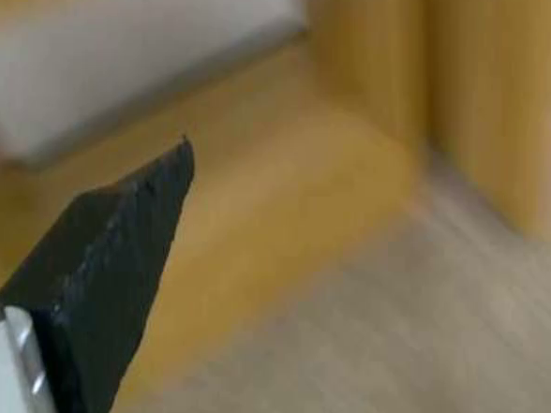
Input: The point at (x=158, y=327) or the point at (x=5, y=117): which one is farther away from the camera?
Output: Looks like the point at (x=5, y=117).
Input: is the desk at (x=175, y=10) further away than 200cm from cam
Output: no
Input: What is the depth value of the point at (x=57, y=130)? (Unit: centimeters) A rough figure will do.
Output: Depth: 100cm.
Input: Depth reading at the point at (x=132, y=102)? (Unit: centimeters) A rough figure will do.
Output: Roughly 103cm from the viewpoint.
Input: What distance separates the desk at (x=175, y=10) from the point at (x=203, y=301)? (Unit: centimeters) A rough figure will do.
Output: I'd say 53cm.
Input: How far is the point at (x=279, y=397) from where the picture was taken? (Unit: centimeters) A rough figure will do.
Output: I'd say 61cm.
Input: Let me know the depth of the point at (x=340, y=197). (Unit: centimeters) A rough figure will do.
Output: Somewhere near 67cm.
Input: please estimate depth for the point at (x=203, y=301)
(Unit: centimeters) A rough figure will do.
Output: Approximately 65cm.
